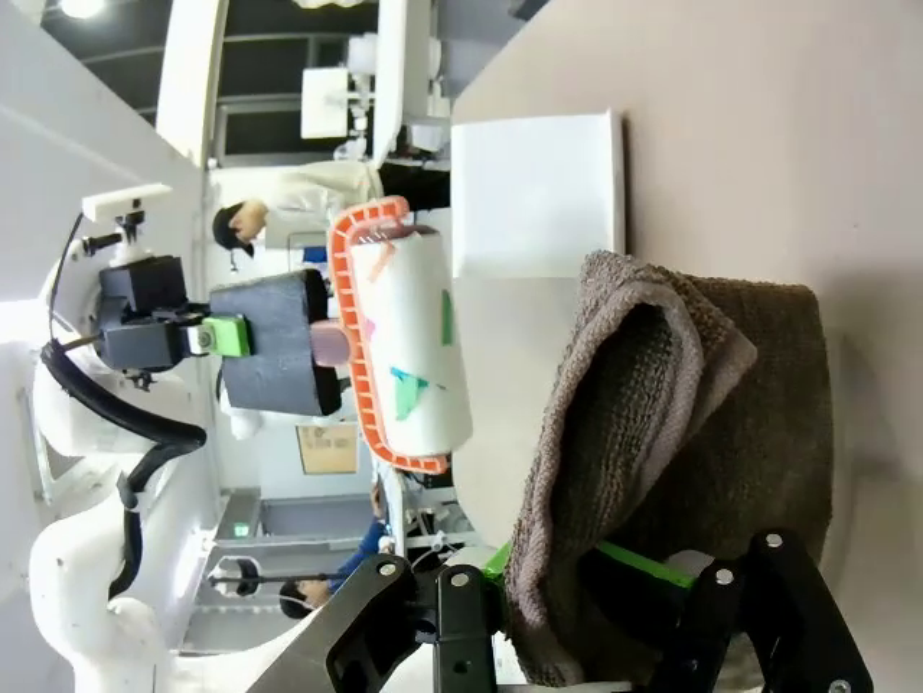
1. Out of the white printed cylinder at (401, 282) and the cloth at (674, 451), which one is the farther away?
The white printed cylinder is deeper.
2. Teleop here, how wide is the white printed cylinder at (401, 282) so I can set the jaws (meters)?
Around 0.041 meters across.
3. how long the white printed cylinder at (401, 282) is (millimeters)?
That's around 102 millimeters.
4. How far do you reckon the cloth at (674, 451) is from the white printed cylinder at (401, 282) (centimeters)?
I get 14.1 centimeters.
